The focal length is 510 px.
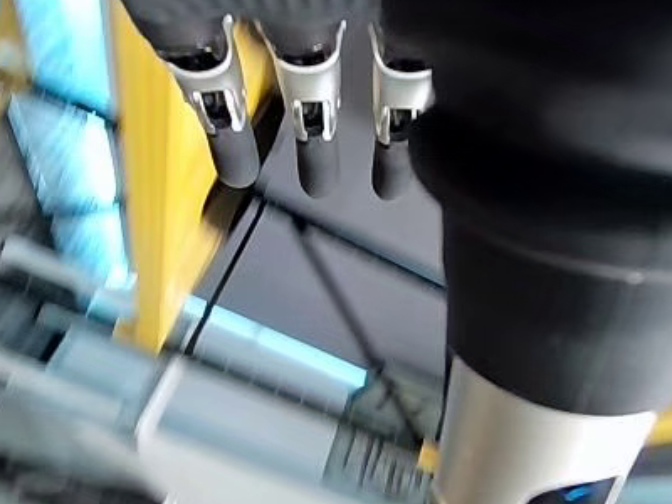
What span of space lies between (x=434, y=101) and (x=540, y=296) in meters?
0.030

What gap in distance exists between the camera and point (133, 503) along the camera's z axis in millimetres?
1443

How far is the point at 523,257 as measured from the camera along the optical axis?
64 millimetres

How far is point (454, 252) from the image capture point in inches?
2.85

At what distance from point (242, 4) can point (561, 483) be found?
0.313ft

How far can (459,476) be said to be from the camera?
95 millimetres

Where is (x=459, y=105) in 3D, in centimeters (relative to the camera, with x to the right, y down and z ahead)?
(1.6, -1.8, 6.6)

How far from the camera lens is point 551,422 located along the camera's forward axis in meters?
0.074

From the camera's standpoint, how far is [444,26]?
0.202 ft

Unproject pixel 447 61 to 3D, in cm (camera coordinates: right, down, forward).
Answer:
(1.4, -2.3, 6.4)

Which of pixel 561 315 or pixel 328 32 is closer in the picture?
pixel 561 315

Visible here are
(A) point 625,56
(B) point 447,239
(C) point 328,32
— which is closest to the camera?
(A) point 625,56

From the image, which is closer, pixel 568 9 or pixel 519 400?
pixel 568 9

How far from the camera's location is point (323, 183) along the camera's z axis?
18.5cm

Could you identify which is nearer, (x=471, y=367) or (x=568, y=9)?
(x=568, y=9)

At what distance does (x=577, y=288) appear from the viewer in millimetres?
62

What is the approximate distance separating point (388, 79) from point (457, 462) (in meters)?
0.090

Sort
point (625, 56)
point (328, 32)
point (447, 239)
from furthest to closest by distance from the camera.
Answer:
point (328, 32) → point (447, 239) → point (625, 56)

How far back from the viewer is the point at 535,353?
0.227ft

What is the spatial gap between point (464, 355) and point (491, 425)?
1.4 centimetres

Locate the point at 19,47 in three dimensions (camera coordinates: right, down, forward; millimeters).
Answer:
(-547, -348, 994)

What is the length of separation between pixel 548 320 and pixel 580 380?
0.011 m
